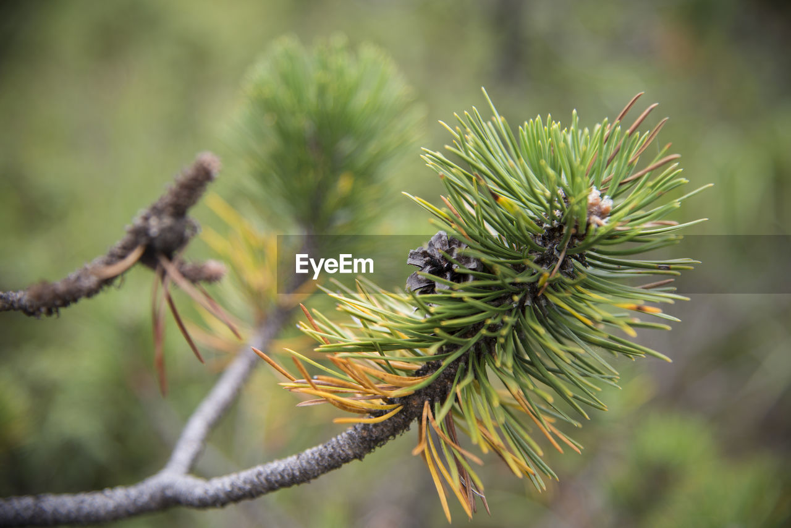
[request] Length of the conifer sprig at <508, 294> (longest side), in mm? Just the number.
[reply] 123
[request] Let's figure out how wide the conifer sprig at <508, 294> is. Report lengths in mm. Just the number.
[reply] 80
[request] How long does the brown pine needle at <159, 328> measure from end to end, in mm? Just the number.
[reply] 49
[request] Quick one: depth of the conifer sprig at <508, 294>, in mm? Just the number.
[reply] 151
